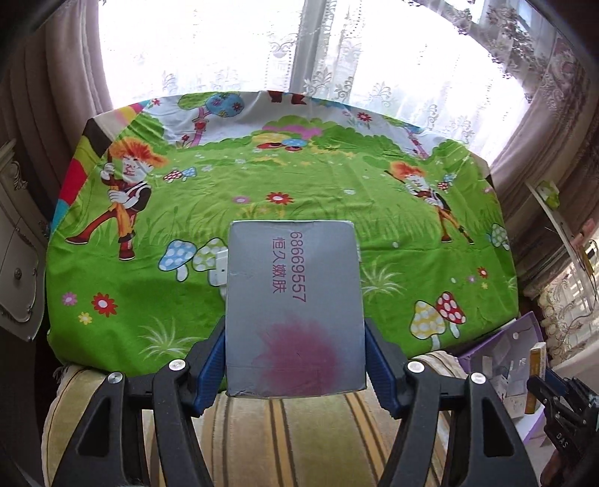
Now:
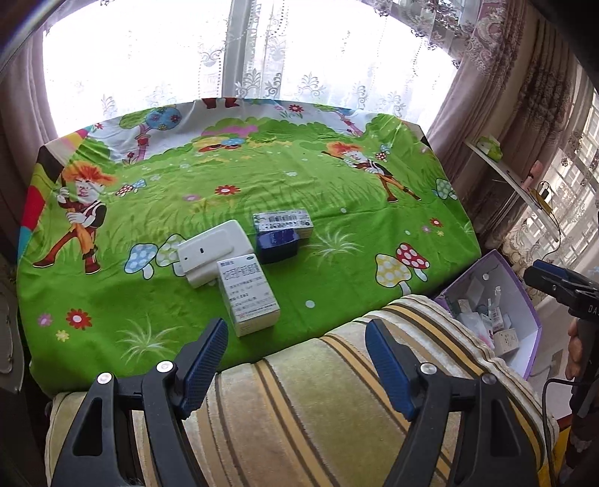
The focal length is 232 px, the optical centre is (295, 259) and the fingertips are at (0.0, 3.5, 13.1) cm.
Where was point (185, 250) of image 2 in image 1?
[224, 260]
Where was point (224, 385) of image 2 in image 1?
[234, 412]
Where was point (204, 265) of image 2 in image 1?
[240, 281]
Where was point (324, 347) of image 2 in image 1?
[340, 398]
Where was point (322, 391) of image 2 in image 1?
[323, 444]
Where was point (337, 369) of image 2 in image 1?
[345, 425]
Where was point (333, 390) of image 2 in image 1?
[334, 445]
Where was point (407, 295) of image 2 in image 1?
[435, 351]
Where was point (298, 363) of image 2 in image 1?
[310, 409]
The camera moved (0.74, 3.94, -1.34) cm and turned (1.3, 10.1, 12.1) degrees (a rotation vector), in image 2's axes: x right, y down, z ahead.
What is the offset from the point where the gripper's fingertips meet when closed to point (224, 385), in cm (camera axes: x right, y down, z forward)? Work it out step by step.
Same point in image 1: (234, 412)
Lens distortion: too large to triangulate
Depth ≈ 15.4 cm
Right of the camera ≈ -5.5 cm
Down from the camera ≈ 9.8 cm
Offset = (right, down, depth) - fingertips = (-5.5, 9.8, 15.4) - (0.0, 3.5, 13.1) = (-5.5, 6.3, 2.3) cm
Is that point where the fingertips would close? no
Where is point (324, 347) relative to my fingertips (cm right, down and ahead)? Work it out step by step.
Same point in image 1: (340, 398)
Lens distortion: too large to triangulate
Depth ≈ 18.8 cm
Right of the camera ≈ 2.5 cm
Down from the camera ≈ 7.6 cm
Offset = (right, down, depth) - fingertips = (2.5, 7.6, 18.8) - (0.0, 3.5, 13.1) = (2.5, 4.1, 5.7) cm
Is that point where the fingertips would close? no
